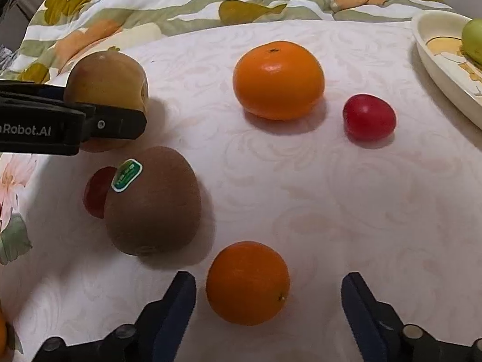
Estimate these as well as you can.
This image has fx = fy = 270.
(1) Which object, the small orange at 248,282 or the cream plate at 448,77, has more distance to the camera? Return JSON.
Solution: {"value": "cream plate"}
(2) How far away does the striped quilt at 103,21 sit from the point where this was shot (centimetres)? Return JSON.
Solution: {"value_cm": 56.1}
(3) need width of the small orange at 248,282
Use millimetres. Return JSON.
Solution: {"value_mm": 34}
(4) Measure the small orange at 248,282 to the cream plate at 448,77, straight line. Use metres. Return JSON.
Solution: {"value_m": 0.185}
